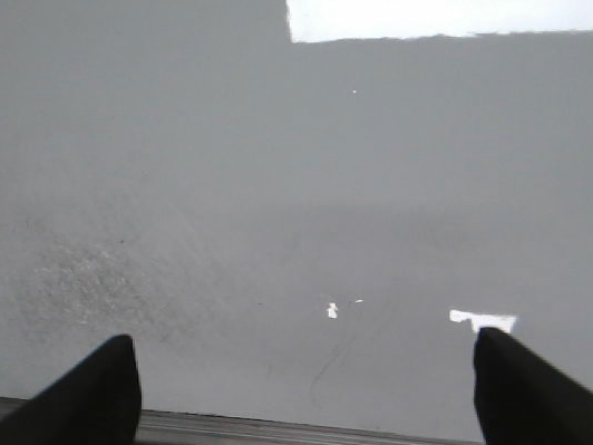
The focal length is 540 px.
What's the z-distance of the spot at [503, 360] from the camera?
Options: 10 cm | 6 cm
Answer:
10 cm
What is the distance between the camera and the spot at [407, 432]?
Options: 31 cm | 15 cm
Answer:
31 cm
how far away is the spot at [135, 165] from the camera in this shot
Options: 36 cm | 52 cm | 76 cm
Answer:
36 cm
